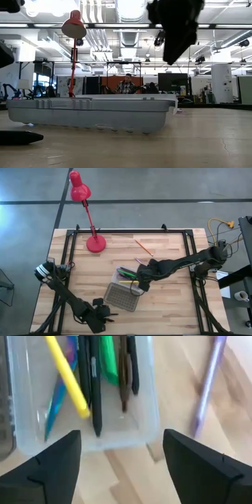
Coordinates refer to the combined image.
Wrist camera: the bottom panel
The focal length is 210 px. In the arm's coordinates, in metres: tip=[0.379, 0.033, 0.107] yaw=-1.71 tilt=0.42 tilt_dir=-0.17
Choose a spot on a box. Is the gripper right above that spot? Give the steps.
Box: pixel (126, 429)
Going straight down, the gripper lands at: (115, 430)
Gap right in the picture ≈ 0.013 m
Gap up in the picture ≈ 0.002 m
Picture right, in the arm's axes = (cos(yaw), sin(yaw)) = (cos(-1.71), sin(-1.71)) = (-0.139, -0.990)
Picture up, in the arm's axes = (-sin(yaw), cos(yaw)) = (0.990, -0.139)
Move = gap right · picture right + gap up · picture up = 0.013 · (-0.139, -0.990) + 0.002 · (0.990, -0.139) = (0.000, -0.013) m
New position = tip + move = (0.379, 0.033) + (0.000, -0.013) = (0.379, 0.020) m
Distance to move = √(0.000² + (-0.013)²) = 0.013 m
Lined up (within 0.02 m)? 0.013 < 0.02, so yes
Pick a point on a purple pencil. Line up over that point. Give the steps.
Purple pencil: pixel (208, 374)
Going straight down, the gripper lands at: (115, 430)
Gap right in the picture ≈ 0.107 m
Gap up in the picture ≈ 0.064 m
Picture right, in the arm's axes = (cos(yaw), sin(yaw)) = (cos(-1.71), sin(-1.71)) = (-0.139, -0.990)
Picture up, in the arm's axes = (-sin(yaw), cos(yaw)) = (0.990, -0.139)
Move = gap right · picture right + gap up · picture up = 0.107 · (-0.139, -0.990) + 0.064 · (0.990, -0.139) = (0.048, -0.115) m
New position = tip + move = (0.379, 0.033) + (0.048, -0.115) = (0.427, -0.082) m
Distance to move = √(0.048² + (-0.115)²) = 0.125 m
Lined up before the move (within 0.02 m)? 0.125 ≥ 0.02, so no
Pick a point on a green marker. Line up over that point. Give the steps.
Green marker: pixel (106, 342)
Going straight down, the gripper lands at: (115, 430)
Gap right in the picture ≈ -0.010 m
Gap up in the picture ≈ 0.092 m
Picture right, in the arm's axes = (cos(yaw), sin(yaw)) = (cos(-1.71), sin(-1.71)) = (-0.139, -0.990)
Picture up, in the arm's axes = (-sin(yaw), cos(yaw)) = (0.990, -0.139)
Move = gap right · picture right + gap up · picture up = -0.010 · (-0.139, -0.990) + 0.092 · (0.990, -0.139) = (0.092, -0.003) m
New position = tip + move = (0.379, 0.033) + (0.092, -0.003) = (0.471, 0.030) m
Distance to move = √(0.092² + (-0.003)²) = 0.092 m
Lined up before the move (within 0.02 m)? 0.092 ≥ 0.02, so no
